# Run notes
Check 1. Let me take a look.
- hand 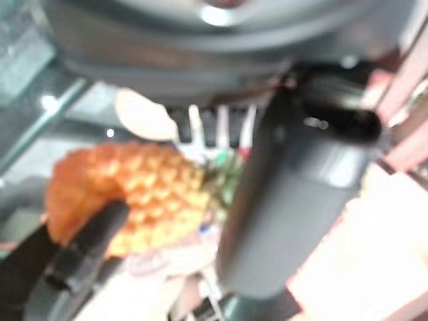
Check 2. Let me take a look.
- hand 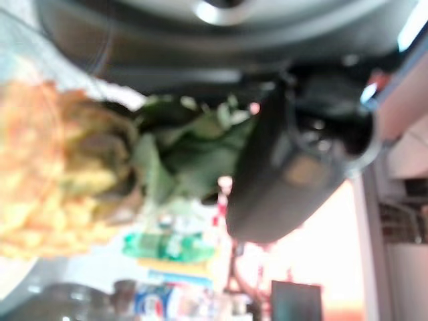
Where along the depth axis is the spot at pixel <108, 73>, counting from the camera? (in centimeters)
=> 9.5
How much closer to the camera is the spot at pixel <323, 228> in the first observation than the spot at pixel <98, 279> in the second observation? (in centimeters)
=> 33.5
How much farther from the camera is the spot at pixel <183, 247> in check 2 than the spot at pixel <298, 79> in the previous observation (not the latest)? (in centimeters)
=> 36.3
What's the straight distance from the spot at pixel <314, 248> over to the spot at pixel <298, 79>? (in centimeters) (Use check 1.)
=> 5.3
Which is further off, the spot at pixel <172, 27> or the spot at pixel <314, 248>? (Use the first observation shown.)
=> spot at pixel <314, 248>
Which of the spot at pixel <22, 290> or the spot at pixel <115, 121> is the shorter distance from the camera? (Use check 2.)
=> spot at pixel <115, 121>
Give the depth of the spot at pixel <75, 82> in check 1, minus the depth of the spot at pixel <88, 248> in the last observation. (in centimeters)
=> 14.0
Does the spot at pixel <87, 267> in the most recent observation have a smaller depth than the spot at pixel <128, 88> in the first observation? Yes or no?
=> No.
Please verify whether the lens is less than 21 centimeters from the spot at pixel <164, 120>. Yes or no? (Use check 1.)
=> No.
